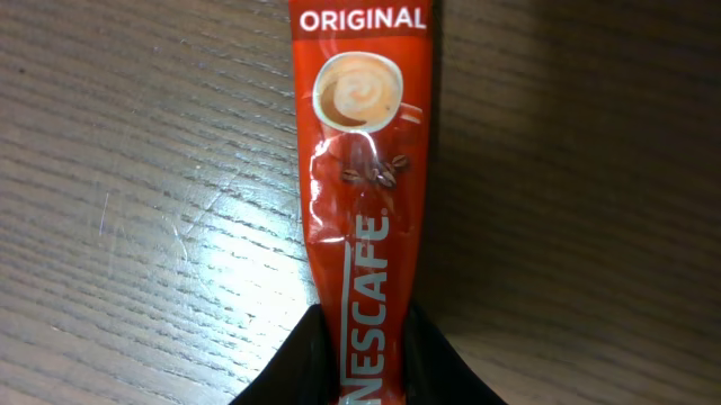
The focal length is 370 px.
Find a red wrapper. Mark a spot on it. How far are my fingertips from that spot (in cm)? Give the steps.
Where the fingertips would meet: pixel (356, 335), depth ≈ 9.5 cm
Red wrapper: pixel (362, 38), depth ≈ 7.4 cm
Ahead = object depth − fingertip depth = 7.4 − 9.5 = -2.1 cm
Right of the fingertips ≈ 0.1 cm
Down from the fingertips ≈ -6.8 cm
Distance = √(ahead² + right² + down²) = √((-2.1)² + 0.1² + (-6.8)²) = 7.1 cm
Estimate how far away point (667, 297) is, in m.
0.09
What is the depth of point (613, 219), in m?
0.09
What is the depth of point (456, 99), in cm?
8.4
